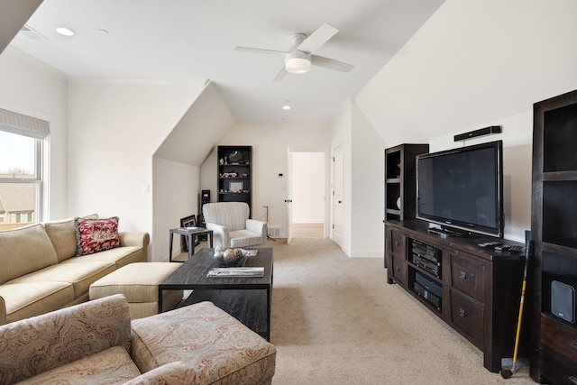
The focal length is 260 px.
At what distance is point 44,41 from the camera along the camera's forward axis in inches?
100

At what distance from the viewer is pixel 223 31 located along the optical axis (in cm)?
235

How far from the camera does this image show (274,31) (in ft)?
7.64

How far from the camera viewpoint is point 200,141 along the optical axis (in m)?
4.67

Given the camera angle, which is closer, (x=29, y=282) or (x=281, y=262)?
(x=29, y=282)

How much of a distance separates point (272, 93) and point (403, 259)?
2.88m

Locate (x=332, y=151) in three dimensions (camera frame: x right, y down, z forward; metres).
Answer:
(0.93, -0.89, 5.58)

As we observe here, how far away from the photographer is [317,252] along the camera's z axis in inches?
182

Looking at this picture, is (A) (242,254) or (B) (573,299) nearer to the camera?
(B) (573,299)

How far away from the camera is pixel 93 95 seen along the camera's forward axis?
349cm

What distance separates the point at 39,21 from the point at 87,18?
1.41 ft

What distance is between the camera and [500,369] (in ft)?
5.38

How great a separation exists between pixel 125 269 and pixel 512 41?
3.42 metres

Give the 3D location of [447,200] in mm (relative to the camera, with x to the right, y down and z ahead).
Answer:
(1464, 75, 2404)

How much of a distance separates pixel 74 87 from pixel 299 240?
4.48 meters

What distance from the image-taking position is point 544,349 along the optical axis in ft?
4.88

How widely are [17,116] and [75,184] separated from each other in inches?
40.9

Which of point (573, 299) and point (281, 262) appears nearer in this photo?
point (573, 299)

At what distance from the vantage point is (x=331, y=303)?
261 cm

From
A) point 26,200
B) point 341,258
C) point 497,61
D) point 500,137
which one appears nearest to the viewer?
point 497,61

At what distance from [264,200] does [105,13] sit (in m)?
4.12

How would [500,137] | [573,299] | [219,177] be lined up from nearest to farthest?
[573,299] → [500,137] → [219,177]

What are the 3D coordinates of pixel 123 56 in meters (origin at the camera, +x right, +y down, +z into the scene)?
(-1.80, -1.48, 2.84)
